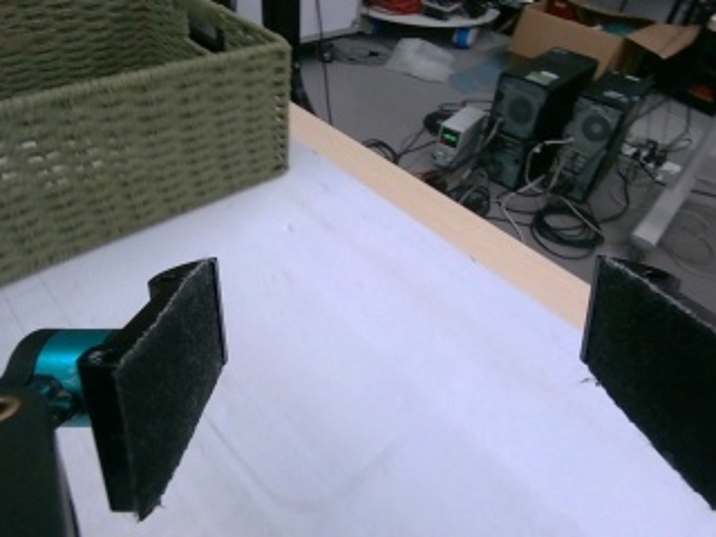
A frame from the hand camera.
[request] The surface at (72, 482) is how far from the camera?
[reply] ~239 mm
[request] which of the surface at (708, 345) and the surface at (506, 50) does the camera see from farther away
[reply] the surface at (506, 50)
[request] Can you tell how far the surface at (618, 287) is from the camera?
[reply] ~91 mm
[request] Compute the depth of the surface at (629, 200) in camera coordinates.
[reply] ~1684 mm
[request] Where along the depth axis is the surface at (195, 500), counting from the camera?
[reply] ~239 mm
[request] distance camera the surface at (692, 352)
[reply] ~73 mm
